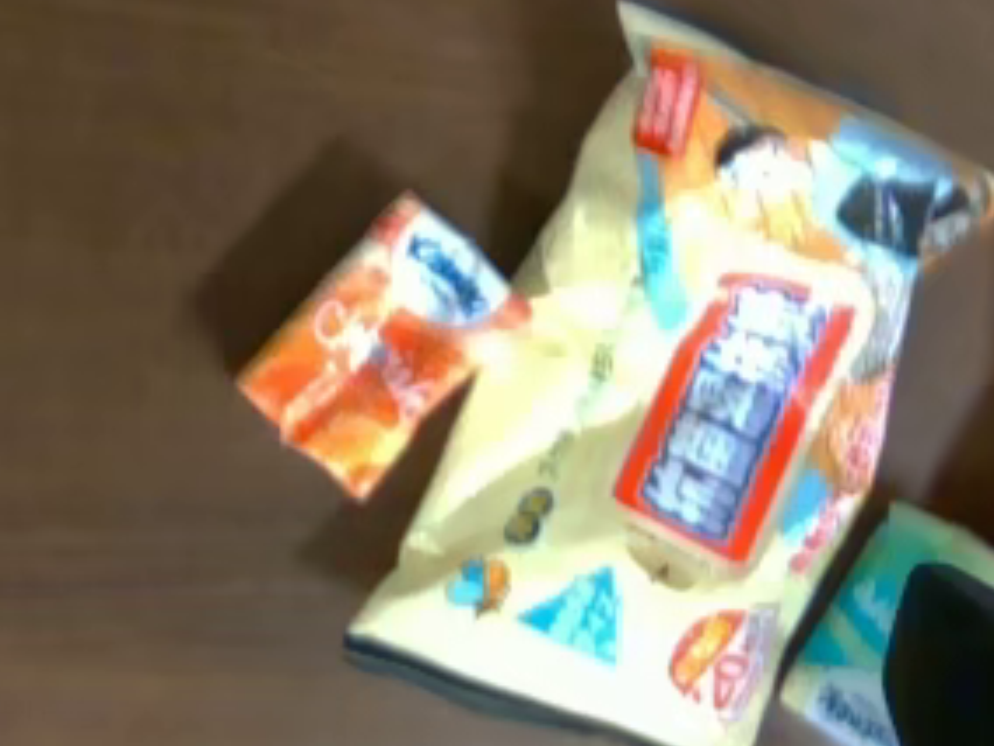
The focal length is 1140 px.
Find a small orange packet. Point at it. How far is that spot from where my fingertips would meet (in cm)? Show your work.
Where the fingertips would meet: pixel (327, 635), depth ≈ 9.5 cm
Small orange packet: pixel (411, 313), depth ≈ 32.3 cm
Forward = object depth − fingertip depth = 32.3 − 9.5 = 22.8 cm
Right of the fingertips ≈ 2.1 cm
Down from the fingertips ≈ -1.1 cm
Straight-line distance = √(forward² + right² + down²) = √(22.8² + 2.1² + (-1.1)²) = 22.9 cm
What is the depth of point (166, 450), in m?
0.34
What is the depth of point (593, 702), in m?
0.34
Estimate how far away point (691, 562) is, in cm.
32.6
